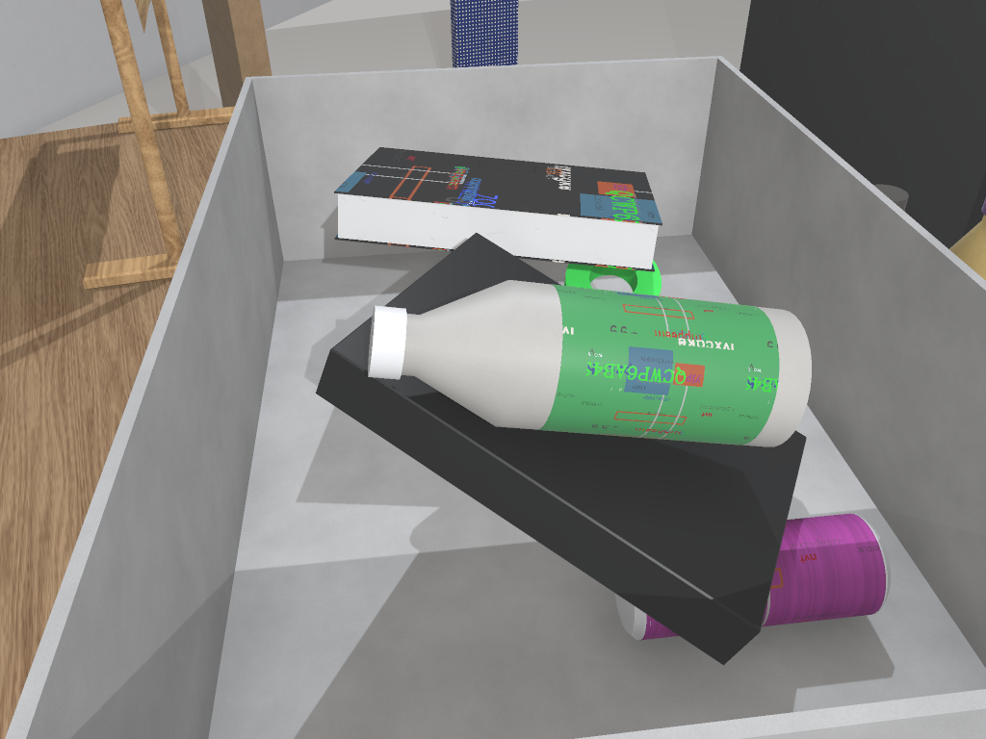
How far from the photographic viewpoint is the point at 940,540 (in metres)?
0.461

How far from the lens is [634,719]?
410mm

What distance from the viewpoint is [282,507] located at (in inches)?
20.74

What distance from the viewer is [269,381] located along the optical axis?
2.075 feet

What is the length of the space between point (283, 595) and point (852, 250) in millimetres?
400

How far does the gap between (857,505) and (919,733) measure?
0.309 meters

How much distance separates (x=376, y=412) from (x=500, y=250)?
0.480 ft

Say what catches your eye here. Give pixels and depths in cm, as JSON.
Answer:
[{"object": "book", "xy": [501, 208], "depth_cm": 51.2}]

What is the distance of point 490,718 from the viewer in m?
0.411

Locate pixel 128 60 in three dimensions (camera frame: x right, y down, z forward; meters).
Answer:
(-0.284, -0.241, 0.658)

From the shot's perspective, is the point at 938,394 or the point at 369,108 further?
the point at 369,108

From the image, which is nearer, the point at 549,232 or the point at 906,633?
the point at 906,633

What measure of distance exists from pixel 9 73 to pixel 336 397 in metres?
3.609

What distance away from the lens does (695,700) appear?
0.418m

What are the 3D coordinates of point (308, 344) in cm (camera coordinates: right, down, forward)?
(-14.7, -2.0, 67.2)

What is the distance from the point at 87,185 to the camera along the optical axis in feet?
3.051

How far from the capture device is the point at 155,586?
34.3 cm

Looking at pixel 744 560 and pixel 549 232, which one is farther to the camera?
pixel 549 232
